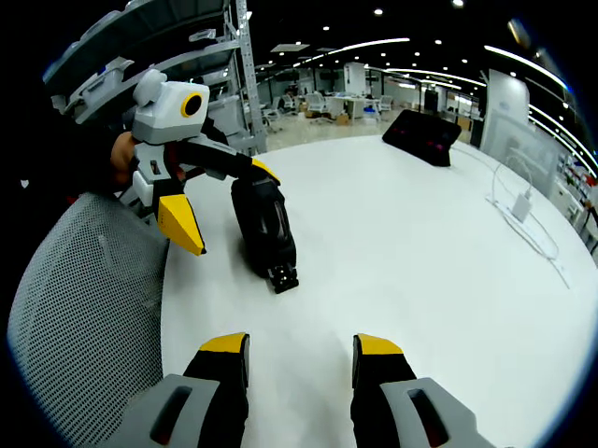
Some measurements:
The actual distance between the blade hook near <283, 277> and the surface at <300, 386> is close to 103 millimeters.
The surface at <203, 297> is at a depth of 190 millimeters.
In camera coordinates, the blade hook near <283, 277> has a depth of 188 millimeters.
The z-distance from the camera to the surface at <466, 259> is 186 millimeters.
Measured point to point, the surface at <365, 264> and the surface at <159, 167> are 221 millimeters apart.
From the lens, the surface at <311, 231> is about 251 millimeters away.
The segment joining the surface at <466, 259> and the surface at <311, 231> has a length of 211 millimeters.
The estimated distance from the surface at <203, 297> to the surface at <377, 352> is 181 millimeters.
